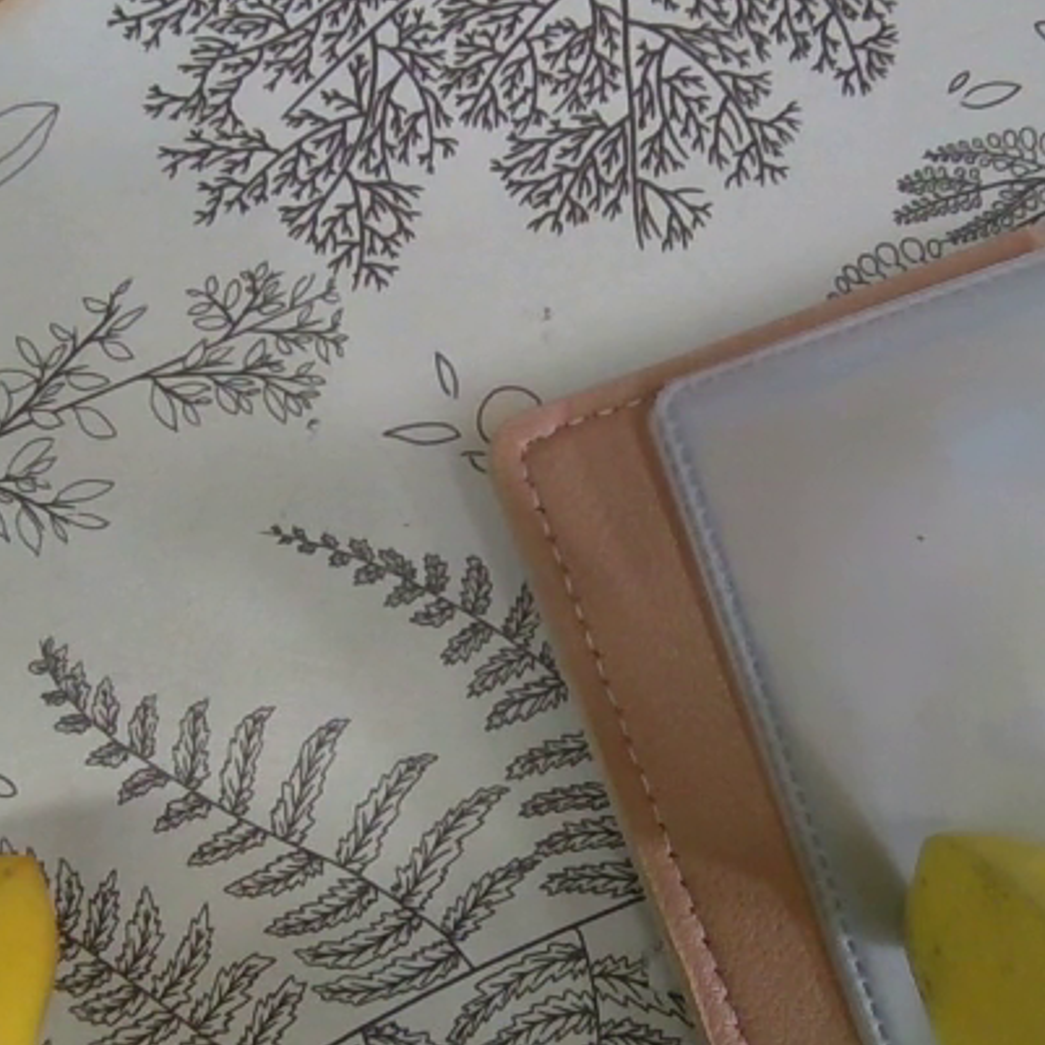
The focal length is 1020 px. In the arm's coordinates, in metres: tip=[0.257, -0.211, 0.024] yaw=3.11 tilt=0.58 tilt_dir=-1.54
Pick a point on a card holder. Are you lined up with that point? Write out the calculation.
Card holder: at (650, 684)
Spot straight below the gripper: (483, 873)
Offset right in the picture ≈ 0.017 m
Offset up in the picture ≈ 0.019 m
Picture right, in the arm's axes = (cos(yaw), sin(yaw)) = (cos(3.11), sin(3.11)) = (-1.000, 0.032)
Picture up, in the arm's axes = (-sin(yaw), cos(yaw)) = (-0.032, -1.000)
Move = offset right * picture right + offset up * picture up = 0.017 * (-1.000, 0.032) + 0.019 * (-0.032, -1.000) = (-0.018, -0.018) m
New position = tip + move = (0.257, -0.211) + (-0.018, -0.018) = (0.239, -0.229) m
Distance to move = sqrt((-0.018)^2 + (-0.018)^2) = 0.025 m
Lined up (within 0.02 m)? 0.025 >= 0.02, so no
